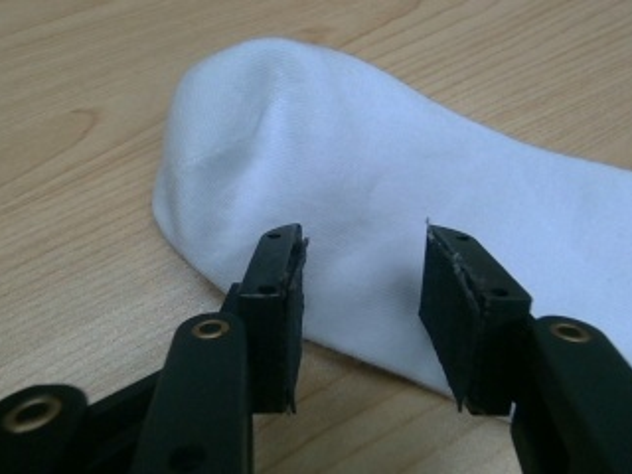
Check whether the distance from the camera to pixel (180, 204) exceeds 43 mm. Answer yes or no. Yes.
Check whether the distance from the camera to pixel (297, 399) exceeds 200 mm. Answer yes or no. No.
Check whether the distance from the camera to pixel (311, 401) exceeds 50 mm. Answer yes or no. Yes.
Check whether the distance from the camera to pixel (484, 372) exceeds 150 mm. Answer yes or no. No.
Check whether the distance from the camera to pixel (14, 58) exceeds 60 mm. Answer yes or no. Yes.
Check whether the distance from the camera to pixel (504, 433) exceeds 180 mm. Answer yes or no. No.
